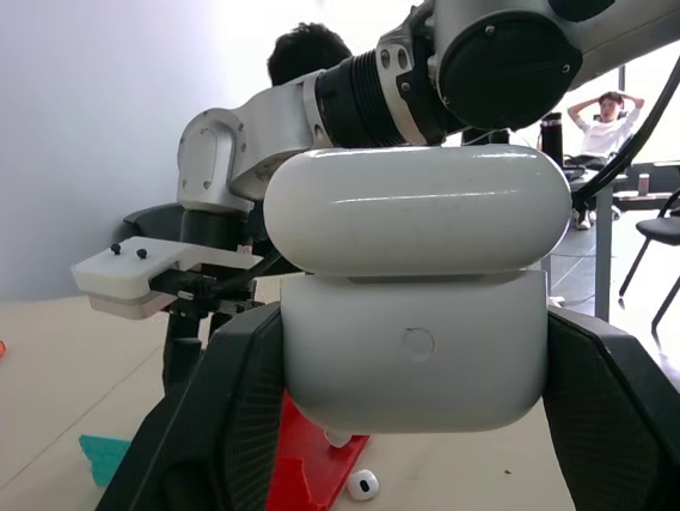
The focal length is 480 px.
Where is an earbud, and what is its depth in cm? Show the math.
Location: (362, 485)
Endpoints: (348, 490), (377, 480)
Apparent span = √((377 − 348)² + (490 − 480)²) = 31 px
Real span ≈ 1.9 cm
Distance from the camera = focal length × real span ÷ apparent span = 480 × 1.9 ÷ 31 = 29.4 cm
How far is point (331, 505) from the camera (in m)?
0.295
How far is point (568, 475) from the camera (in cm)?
8.3
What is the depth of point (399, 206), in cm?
7.8
